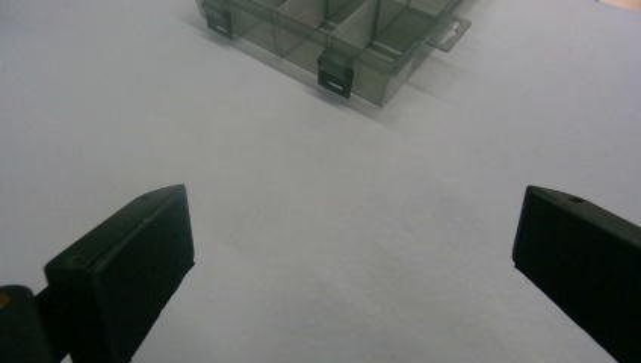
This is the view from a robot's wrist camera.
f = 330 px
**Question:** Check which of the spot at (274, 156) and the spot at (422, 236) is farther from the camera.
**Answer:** The spot at (274, 156)

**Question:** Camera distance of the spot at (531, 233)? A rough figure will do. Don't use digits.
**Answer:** Nine centimetres

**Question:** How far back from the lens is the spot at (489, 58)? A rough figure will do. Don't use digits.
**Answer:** Twenty-seven centimetres

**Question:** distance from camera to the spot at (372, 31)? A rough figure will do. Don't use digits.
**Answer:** Twenty-seven centimetres

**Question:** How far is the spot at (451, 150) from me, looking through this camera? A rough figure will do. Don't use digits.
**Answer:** Twenty-two centimetres

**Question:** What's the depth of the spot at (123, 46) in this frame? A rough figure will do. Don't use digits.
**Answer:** Twenty-eight centimetres

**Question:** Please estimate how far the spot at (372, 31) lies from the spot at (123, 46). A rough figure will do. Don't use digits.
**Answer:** Twenty-one centimetres

